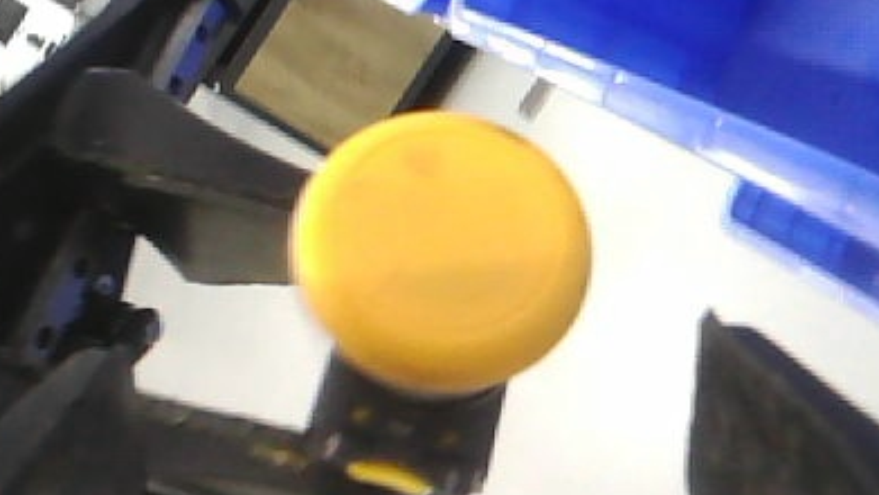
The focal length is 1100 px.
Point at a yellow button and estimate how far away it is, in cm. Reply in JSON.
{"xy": [439, 232], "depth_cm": 13.5}
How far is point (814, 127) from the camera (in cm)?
53.5
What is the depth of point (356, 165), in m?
0.139
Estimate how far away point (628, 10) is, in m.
0.602
